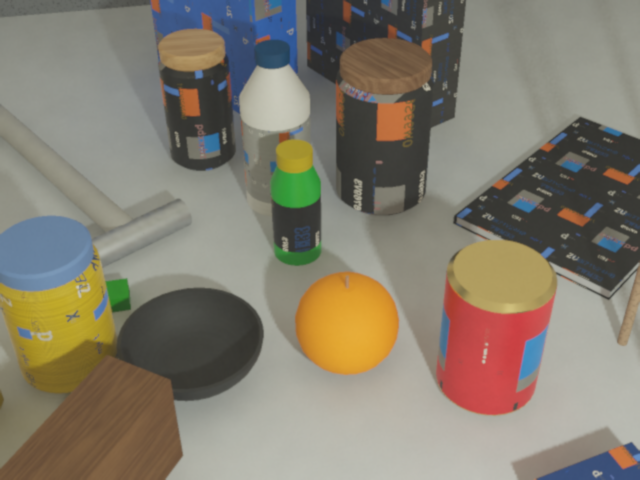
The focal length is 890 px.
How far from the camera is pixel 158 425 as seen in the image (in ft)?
1.871

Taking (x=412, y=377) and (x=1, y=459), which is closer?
(x=1, y=459)

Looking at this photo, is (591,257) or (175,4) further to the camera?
(175,4)

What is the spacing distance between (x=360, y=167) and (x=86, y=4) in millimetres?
577

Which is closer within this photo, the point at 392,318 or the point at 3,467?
the point at 3,467

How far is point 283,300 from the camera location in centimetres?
73.9

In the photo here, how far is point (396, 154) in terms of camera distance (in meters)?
0.779

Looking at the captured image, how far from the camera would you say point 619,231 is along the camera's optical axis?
2.589 ft

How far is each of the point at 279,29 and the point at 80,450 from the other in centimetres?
51.9

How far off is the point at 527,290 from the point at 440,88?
38.9 cm

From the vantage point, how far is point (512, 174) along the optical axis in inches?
33.85

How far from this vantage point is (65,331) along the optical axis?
619mm

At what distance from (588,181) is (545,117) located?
13.6 centimetres

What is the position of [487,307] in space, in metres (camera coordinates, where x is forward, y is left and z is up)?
(0.575, -0.109, -0.044)

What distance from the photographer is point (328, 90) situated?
101.2cm

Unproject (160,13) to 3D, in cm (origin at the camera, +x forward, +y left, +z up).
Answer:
(101.2, 18.2, 25.9)

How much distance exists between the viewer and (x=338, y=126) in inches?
31.30

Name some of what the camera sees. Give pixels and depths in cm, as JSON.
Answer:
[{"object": "bottle", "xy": [270, 118], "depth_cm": 76.1}]
